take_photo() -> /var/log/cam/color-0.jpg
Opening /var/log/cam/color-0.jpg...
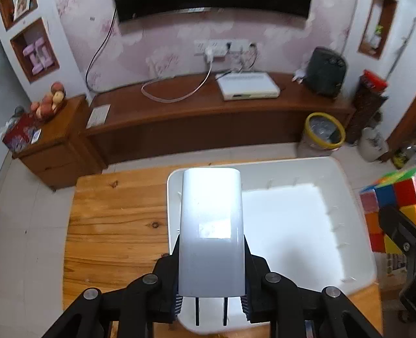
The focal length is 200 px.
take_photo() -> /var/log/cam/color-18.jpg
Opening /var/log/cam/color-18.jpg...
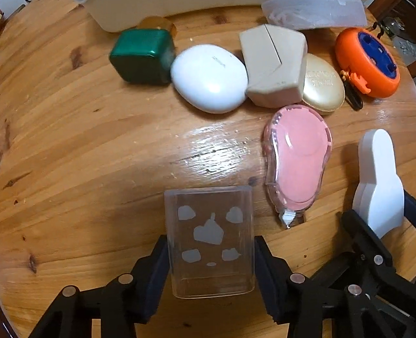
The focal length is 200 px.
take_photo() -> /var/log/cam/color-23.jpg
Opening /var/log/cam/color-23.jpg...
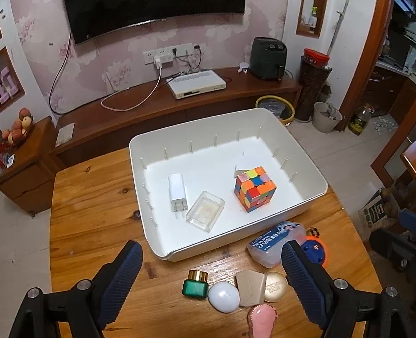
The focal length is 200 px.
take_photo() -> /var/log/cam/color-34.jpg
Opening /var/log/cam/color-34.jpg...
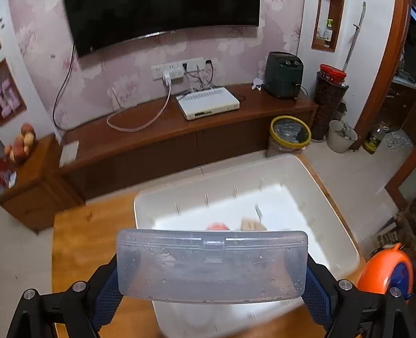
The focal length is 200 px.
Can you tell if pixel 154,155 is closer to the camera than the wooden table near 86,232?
no

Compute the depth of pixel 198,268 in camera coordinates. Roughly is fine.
79 mm

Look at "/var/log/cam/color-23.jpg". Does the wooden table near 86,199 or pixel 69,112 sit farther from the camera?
pixel 69,112

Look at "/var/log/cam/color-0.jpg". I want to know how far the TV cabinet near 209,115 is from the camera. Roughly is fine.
1012 mm

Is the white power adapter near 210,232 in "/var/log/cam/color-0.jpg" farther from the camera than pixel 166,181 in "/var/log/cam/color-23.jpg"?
no

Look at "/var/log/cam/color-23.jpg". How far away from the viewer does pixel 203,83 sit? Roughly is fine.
1147 mm

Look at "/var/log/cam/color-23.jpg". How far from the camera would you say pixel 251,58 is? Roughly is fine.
1257 mm

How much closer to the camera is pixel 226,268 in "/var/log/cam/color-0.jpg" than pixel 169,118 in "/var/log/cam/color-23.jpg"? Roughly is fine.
1055 mm

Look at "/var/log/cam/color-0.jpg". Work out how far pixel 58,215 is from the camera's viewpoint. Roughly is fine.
1017 mm

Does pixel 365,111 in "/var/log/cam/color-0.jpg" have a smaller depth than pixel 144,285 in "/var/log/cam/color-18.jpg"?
no

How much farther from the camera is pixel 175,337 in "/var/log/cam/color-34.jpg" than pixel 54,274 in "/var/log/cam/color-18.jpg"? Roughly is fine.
83 mm

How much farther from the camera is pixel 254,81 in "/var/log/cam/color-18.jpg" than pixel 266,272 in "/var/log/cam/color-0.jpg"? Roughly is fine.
34 mm

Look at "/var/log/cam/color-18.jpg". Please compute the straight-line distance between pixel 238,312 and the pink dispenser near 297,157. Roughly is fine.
118 mm

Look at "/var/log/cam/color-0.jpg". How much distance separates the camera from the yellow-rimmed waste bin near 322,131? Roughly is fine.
1022 mm

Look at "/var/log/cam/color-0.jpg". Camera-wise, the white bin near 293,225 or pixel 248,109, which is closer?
the white bin near 293,225

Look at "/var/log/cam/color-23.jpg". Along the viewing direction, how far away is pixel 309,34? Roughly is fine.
1208 mm

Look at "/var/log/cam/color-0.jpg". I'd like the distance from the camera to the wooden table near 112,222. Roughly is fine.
334 mm

